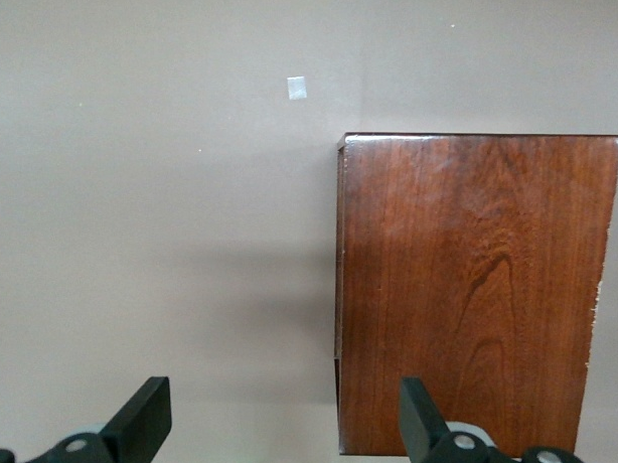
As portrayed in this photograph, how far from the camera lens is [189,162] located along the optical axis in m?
0.574

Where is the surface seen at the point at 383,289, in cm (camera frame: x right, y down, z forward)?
(7.4, 5.7, 38.5)

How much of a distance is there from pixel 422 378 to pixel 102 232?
499mm

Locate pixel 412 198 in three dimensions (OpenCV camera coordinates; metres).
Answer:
(0.097, -0.031, 0.369)

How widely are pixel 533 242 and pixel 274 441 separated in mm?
520

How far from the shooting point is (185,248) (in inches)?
23.46

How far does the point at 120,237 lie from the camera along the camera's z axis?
0.595m

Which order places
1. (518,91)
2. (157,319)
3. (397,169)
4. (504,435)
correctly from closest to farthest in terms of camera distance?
(397,169), (504,435), (518,91), (157,319)

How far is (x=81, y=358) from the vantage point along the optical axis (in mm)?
630

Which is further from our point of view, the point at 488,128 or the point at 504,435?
the point at 488,128

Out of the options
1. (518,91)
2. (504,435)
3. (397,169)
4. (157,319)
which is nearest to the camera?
(397,169)

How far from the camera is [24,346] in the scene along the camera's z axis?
62.8 centimetres

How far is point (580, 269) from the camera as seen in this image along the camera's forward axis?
37.7cm

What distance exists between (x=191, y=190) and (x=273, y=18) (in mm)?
267

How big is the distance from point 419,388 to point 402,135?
271 millimetres

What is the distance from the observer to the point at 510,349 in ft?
1.291

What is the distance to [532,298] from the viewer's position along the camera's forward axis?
38.3 centimetres

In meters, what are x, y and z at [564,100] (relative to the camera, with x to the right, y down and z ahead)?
(0.360, -0.186, 0.549)

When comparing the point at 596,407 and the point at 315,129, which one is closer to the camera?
the point at 315,129

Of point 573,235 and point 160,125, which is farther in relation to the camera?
point 160,125

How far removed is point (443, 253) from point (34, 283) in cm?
61.3

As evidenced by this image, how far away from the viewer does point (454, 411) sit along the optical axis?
0.407m

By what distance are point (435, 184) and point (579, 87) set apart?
354 millimetres
